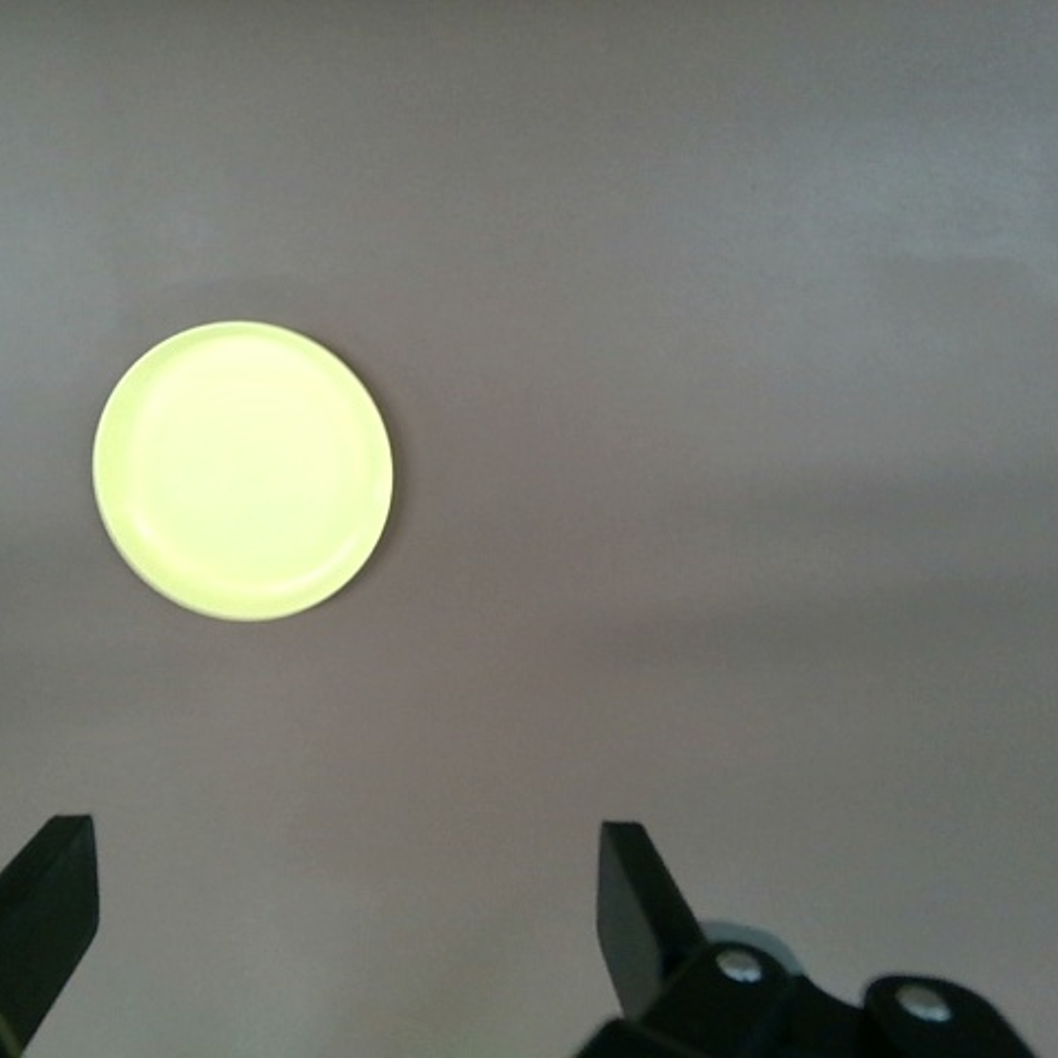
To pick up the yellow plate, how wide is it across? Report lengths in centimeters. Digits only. 18.5
